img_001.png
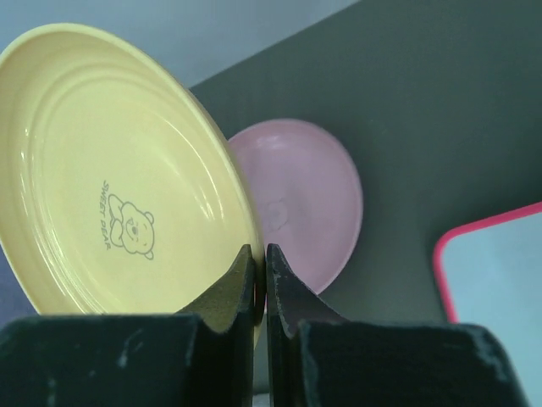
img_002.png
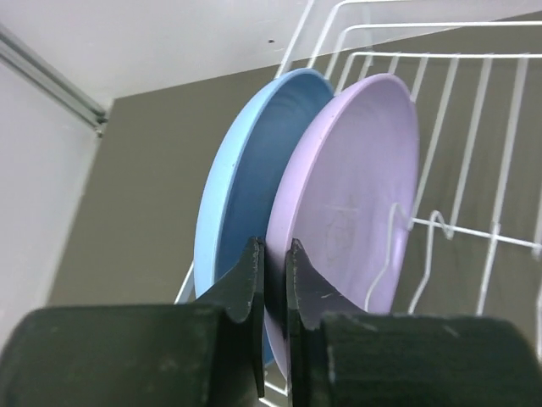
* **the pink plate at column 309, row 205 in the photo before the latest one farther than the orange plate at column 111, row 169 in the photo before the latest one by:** 6.1 inches
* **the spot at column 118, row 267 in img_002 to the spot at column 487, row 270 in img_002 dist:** 15.4 inches
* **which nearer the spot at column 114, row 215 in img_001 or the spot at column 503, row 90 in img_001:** the spot at column 114, row 215 in img_001
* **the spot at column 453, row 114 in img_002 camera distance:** 13.1 inches
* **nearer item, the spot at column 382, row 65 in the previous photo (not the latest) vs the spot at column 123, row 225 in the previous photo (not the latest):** the spot at column 123, row 225 in the previous photo (not the latest)
